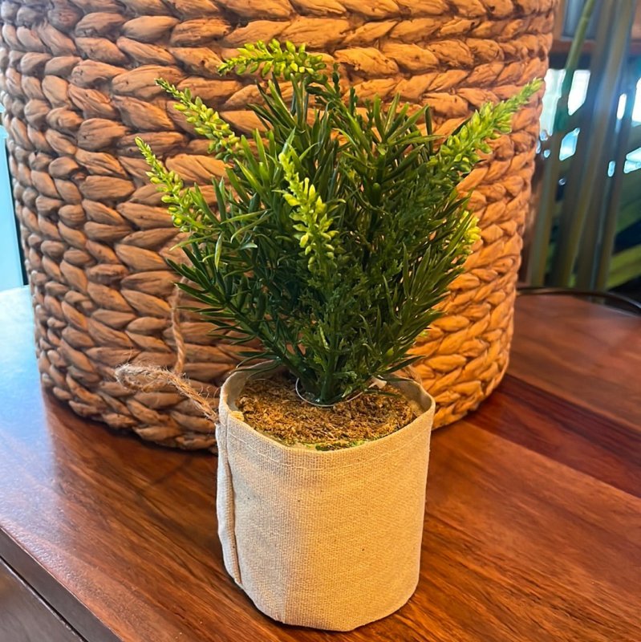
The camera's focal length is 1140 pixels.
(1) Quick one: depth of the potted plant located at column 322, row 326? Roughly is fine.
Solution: 49 centimeters
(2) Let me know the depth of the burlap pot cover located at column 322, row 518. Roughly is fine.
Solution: 49 centimeters
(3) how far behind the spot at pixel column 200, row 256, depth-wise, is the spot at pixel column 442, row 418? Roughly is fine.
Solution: 17 centimeters
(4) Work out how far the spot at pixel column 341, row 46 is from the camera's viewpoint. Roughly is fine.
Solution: 54 centimeters
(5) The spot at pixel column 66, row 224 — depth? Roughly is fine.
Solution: 60 centimeters
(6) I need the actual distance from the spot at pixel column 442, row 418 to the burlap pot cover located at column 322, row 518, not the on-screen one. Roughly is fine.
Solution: 20 centimeters
